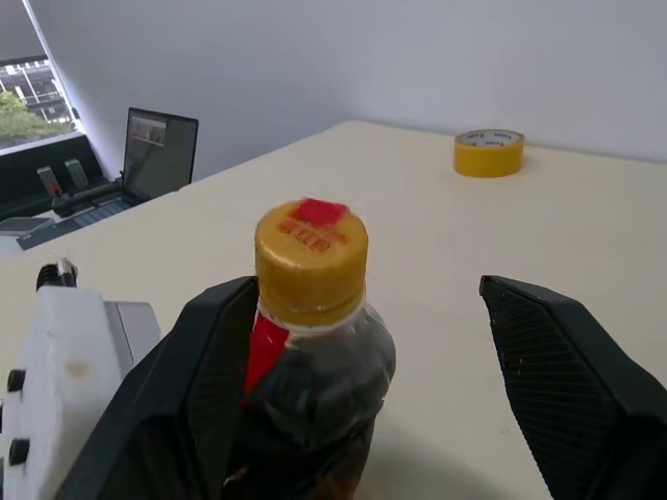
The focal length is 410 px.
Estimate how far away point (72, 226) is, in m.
0.860
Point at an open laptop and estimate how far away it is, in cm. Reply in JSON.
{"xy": [157, 151], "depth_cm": 92.3}
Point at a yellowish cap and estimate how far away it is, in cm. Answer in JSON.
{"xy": [311, 259], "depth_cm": 9.2}
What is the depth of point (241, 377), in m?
0.083
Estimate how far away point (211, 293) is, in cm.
8.3
